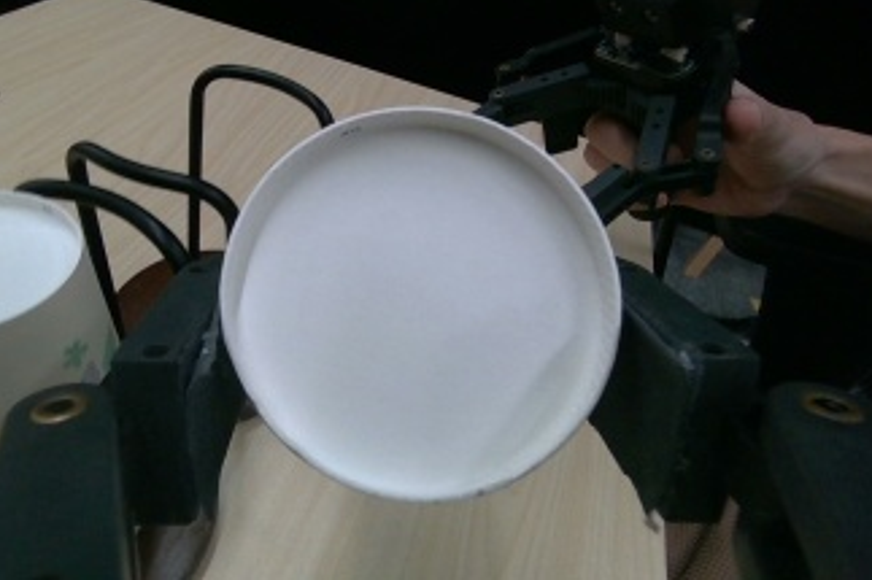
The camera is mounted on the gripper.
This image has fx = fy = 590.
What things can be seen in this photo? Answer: There are two white paper cups, a black wire rack, a wooden table, dark gripper parts, and a person's hand near another black gripper.
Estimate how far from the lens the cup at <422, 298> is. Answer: 0.081 m
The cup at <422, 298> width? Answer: 0.053 m
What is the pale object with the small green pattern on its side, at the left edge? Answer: It looks like a white paper cup, partly out of view.
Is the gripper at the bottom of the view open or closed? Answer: The gripper is open, with its jaws apart on either side of a round white object.
